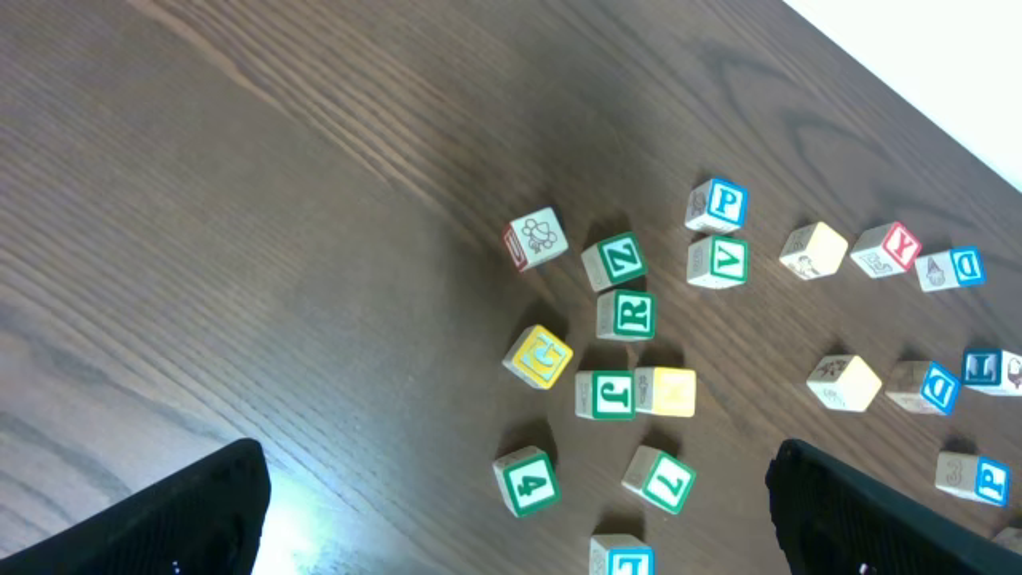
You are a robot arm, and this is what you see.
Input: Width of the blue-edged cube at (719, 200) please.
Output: About 1.6 in
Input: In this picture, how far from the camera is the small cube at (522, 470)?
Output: About 12.2 in
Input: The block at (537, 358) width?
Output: About 1.3 in
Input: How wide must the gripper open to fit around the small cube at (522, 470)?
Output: About 1.3 in
